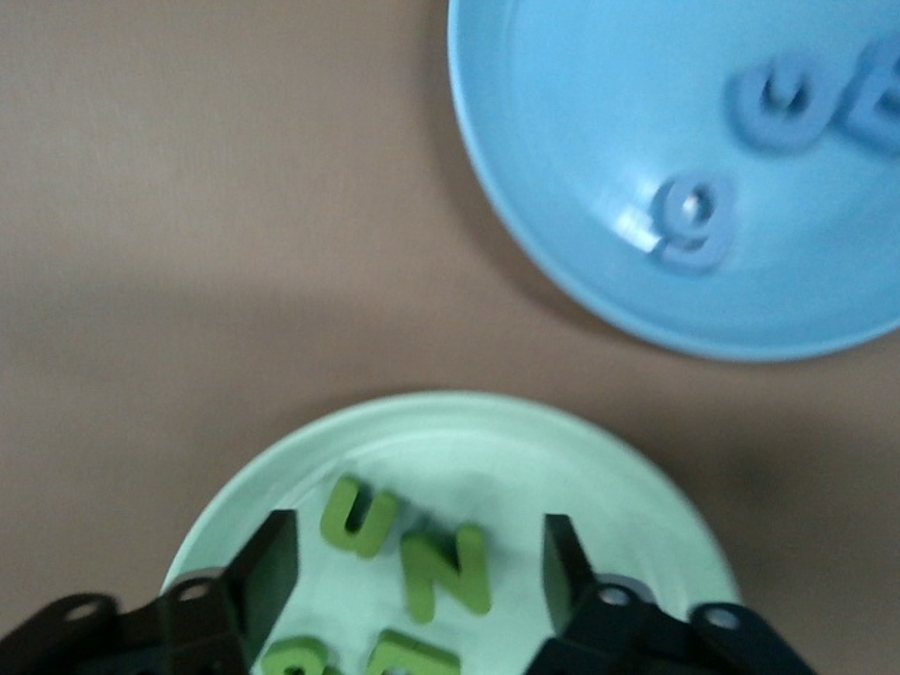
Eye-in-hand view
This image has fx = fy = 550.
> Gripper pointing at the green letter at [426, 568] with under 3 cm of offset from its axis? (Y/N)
Y
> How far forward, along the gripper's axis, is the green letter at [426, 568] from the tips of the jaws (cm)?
1.4
